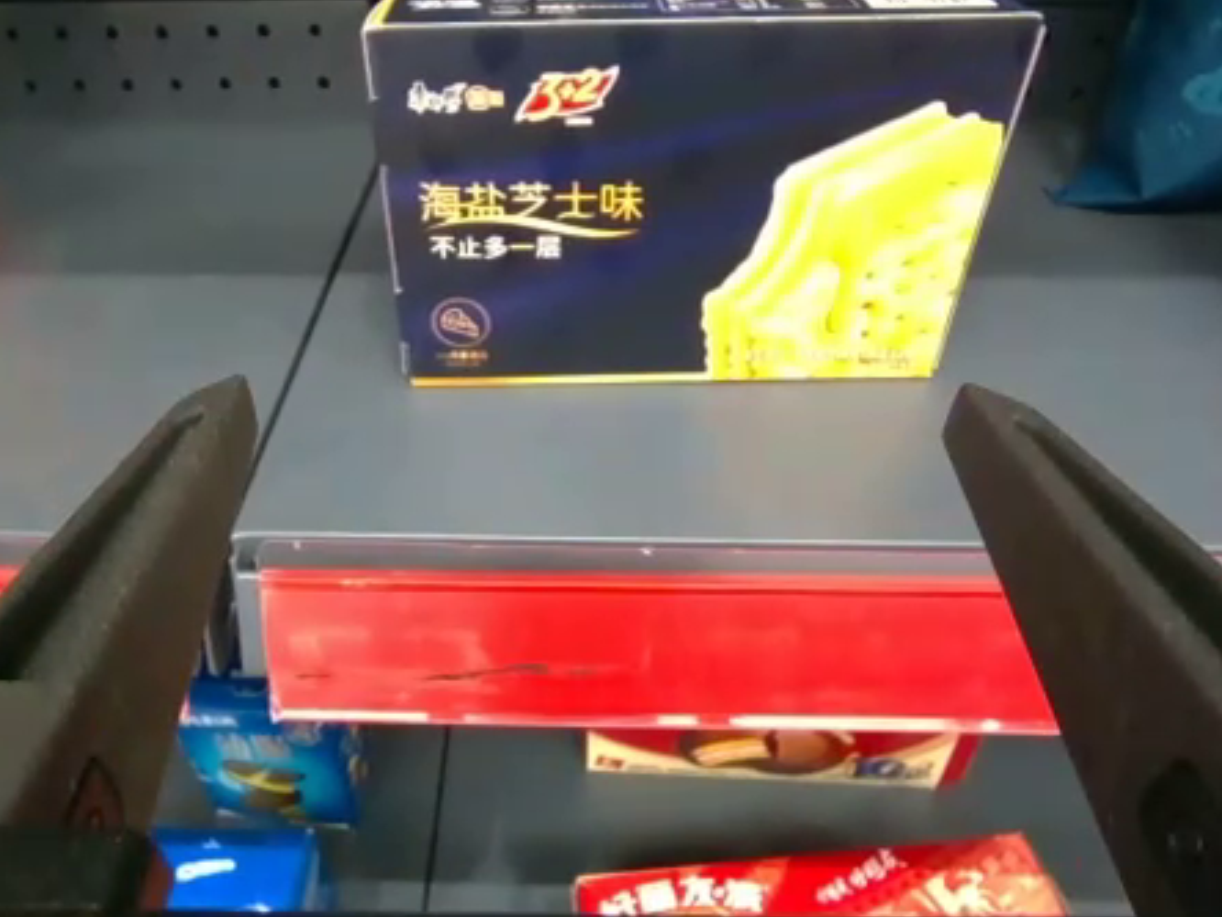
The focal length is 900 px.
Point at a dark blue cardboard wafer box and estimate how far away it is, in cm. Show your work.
Position in the image: (692, 163)
Endpoints: (383, 189), (994, 179)
Size in the image = √((994 − 383)² + (189 − 179)²) = 611 px
Actual size ≈ 16.7 cm
Distance = focal length × actual size / size in the image = 900 × 16.7 / 611 = 24.6 cm
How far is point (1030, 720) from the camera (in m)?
0.231
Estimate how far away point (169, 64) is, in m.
0.440
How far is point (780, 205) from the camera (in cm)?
25.0
